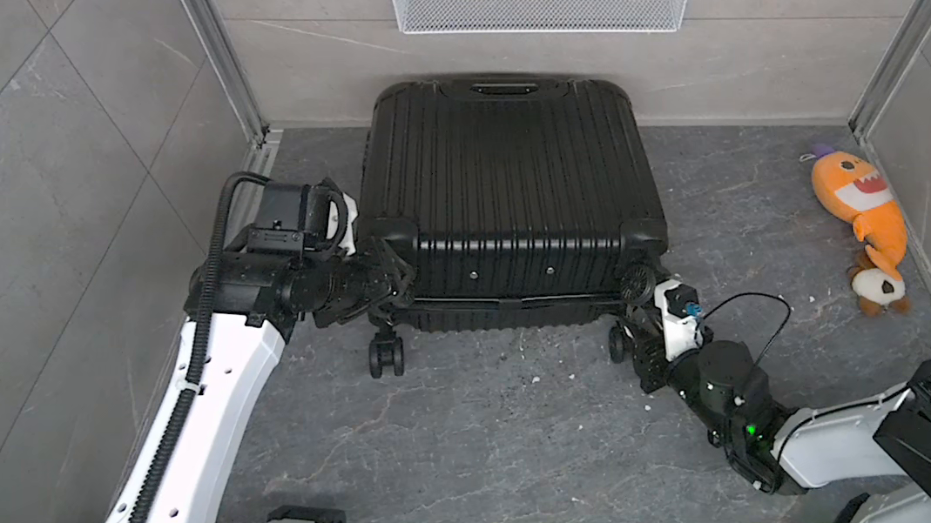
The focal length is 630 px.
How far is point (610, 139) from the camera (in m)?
0.904
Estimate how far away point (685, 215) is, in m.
1.101
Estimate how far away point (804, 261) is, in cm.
104.3
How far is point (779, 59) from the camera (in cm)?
115.2
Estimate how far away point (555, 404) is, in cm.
88.9
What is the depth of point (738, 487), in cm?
82.1
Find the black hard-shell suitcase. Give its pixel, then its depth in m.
(505, 217), 0.786 m
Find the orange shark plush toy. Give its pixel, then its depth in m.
(852, 189), 1.033 m
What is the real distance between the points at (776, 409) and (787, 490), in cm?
8.5
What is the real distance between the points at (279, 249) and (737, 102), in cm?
94.6
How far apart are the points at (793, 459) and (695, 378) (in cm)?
14.2
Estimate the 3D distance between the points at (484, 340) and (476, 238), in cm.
25.2
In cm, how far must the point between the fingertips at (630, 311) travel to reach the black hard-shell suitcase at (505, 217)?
23.3
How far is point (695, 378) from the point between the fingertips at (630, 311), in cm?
14.4
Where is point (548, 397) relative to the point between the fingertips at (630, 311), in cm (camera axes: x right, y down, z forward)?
-11.3, 12.5, 2.1
